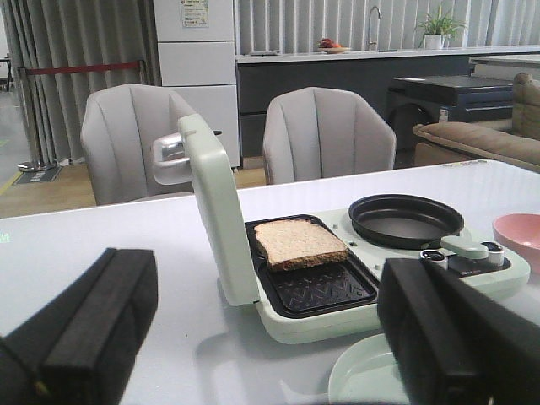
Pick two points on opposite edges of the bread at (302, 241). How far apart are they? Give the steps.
True size ~ 10.7 cm
Opposite edges: (259, 248), (337, 237)
Apparent size = sqrt((337 - 259)**2 + (248 - 237)**2) = 79 px
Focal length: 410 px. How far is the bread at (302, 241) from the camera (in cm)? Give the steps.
Depth = focal length * true size / apparent size = 410 * 10.7 / 79 = 55.5 cm
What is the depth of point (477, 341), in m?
0.076
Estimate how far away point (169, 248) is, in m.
0.706
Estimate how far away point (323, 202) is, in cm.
87.9
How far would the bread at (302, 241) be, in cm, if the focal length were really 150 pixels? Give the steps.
Depth = focal length * true size / apparent size = 150 * 10.7 / 79 = 20.3 cm
